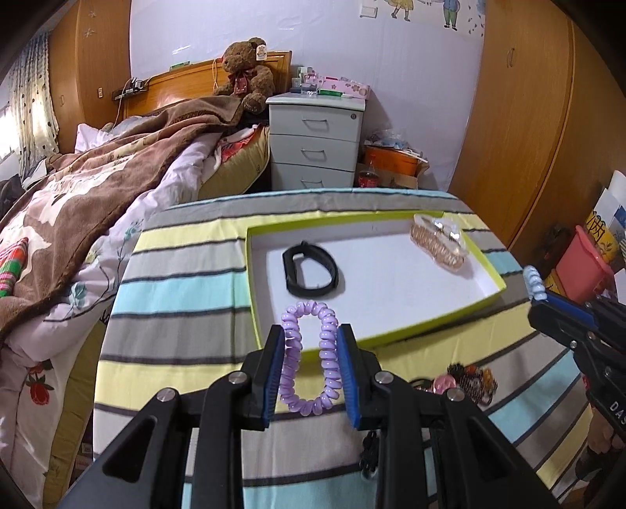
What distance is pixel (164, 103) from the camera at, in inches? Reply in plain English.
Measured from the camera, pixel (164, 103) is 47.0 in away.
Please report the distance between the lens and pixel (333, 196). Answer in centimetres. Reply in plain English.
Looking through the camera, pixel (333, 196) is about 37.1 cm away.
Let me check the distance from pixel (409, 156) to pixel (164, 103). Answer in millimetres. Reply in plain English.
The direct distance between pixel (409, 156) and pixel (164, 103) works out to 1697 mm.
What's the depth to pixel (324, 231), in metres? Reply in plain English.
The camera is separated from pixel (324, 231) by 0.284 m.
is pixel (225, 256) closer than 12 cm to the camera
no
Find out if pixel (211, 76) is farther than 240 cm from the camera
no
